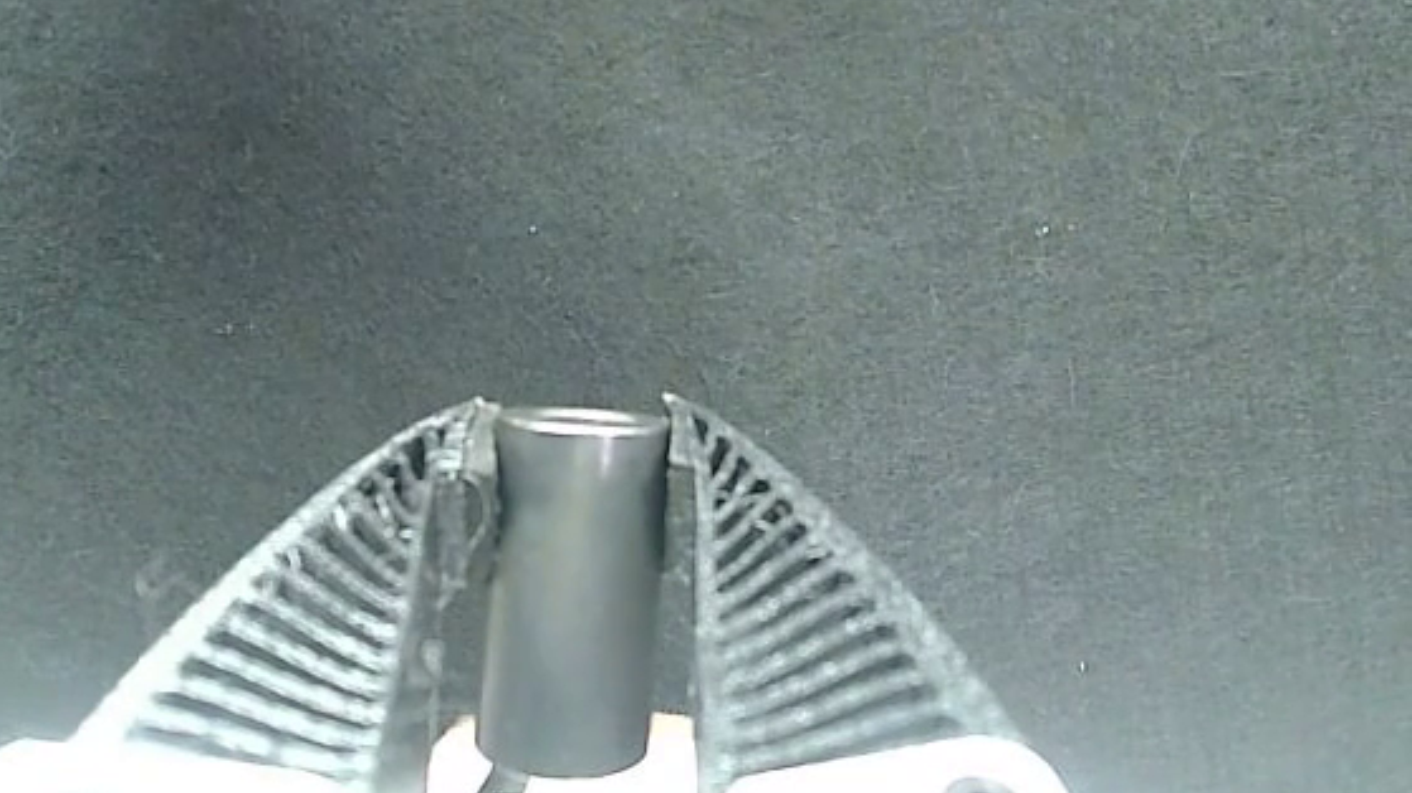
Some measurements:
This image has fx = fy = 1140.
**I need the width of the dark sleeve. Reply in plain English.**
Side to side, the width of the dark sleeve is about 0.7 inches.

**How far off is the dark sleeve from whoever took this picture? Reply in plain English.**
The z-distance from the camera to the dark sleeve is 4.8 inches.

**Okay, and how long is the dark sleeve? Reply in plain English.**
Taking its longest dimension, the dark sleeve measures about 1.5 inches.

